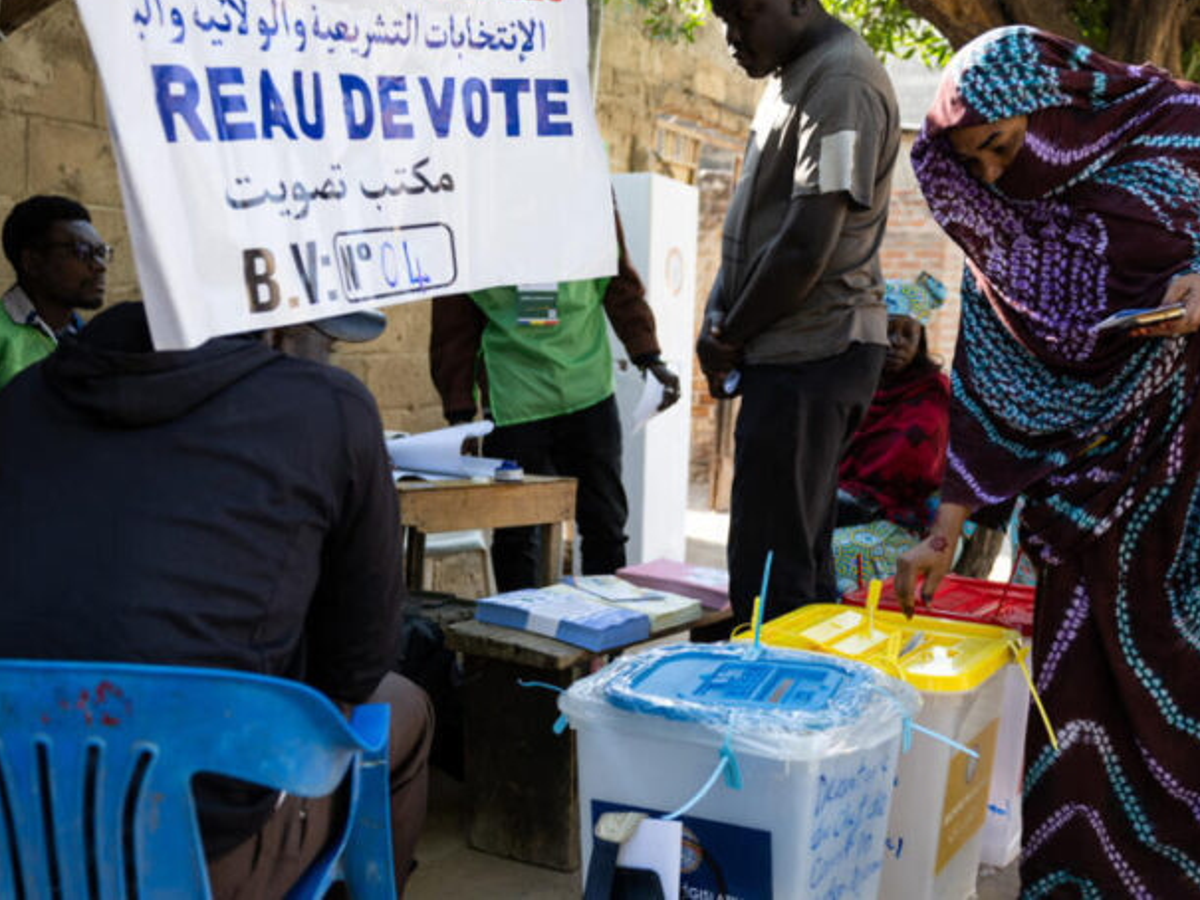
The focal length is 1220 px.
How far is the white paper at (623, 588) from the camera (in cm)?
304.1
